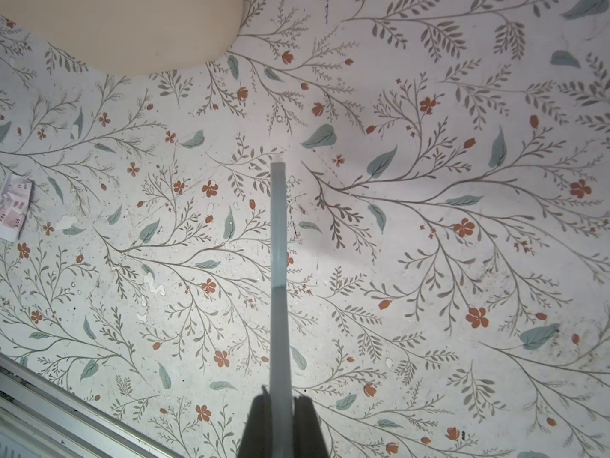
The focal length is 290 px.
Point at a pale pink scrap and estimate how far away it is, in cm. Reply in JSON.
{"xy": [14, 207], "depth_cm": 33.8}
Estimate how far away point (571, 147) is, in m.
0.235
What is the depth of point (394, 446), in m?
0.278
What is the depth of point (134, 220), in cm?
32.0
